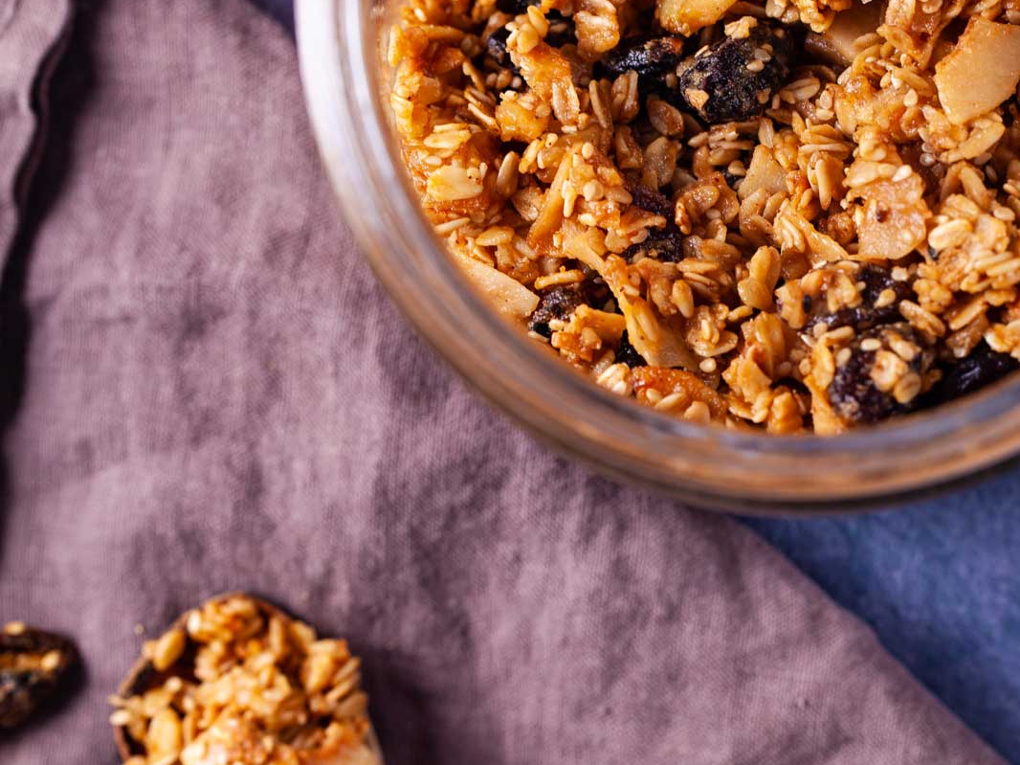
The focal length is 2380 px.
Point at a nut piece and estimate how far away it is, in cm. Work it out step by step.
Pixel: (984, 68)
Edge pixels: (945, 111), (1019, 25)
Size in pixels = √((1019 − 945)² + (111 − 25)²) = 113 px
Real size ≈ 1.2 cm
Depth = focal length × real size / size in pixels = 2380 × 1.2 / 113 = 25.3 cm
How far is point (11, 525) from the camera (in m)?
0.333
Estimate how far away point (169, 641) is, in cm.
32.2
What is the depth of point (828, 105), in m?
0.264
